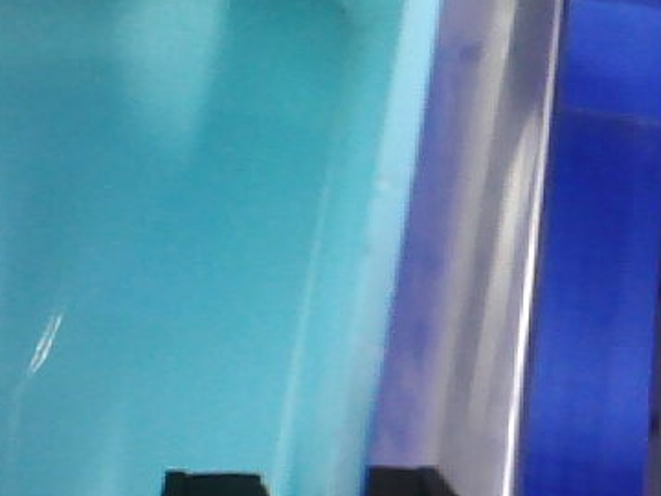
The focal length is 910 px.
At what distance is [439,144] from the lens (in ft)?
0.82

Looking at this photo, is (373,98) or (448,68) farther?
(448,68)

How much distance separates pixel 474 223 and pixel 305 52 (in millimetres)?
64

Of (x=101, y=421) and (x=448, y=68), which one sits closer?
(x=101, y=421)

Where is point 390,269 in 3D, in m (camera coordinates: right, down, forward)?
(0.007, 0.003, 0.108)

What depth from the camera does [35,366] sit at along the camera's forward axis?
0.669 feet

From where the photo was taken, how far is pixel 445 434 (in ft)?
0.76

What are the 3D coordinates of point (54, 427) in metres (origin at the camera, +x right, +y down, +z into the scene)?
(-0.062, 0.041, 0.202)

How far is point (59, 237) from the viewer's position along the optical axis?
0.21m

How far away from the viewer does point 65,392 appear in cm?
20.4

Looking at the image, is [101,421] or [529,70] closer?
[101,421]

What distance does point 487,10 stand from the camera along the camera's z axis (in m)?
0.26

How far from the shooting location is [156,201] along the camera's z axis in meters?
0.21

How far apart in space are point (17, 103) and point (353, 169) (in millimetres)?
81

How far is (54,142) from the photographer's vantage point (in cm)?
21.2

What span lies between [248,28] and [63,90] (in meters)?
0.05

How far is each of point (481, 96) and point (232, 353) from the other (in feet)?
0.33
